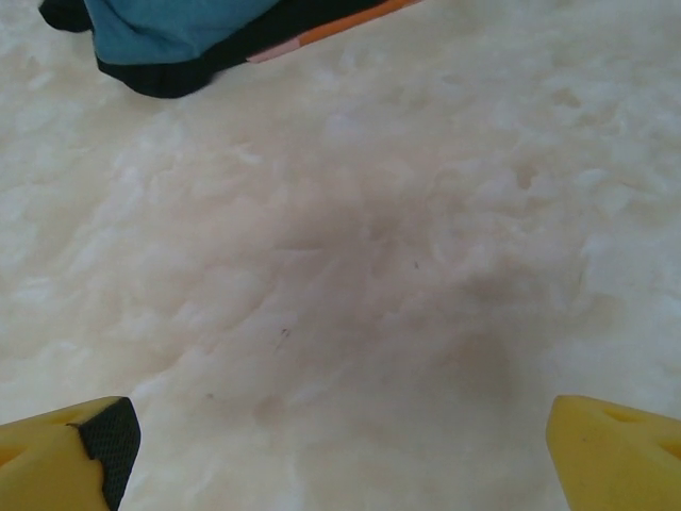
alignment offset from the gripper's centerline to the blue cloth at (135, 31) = Left by 11cm, up by 9cm
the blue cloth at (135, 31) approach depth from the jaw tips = 17cm
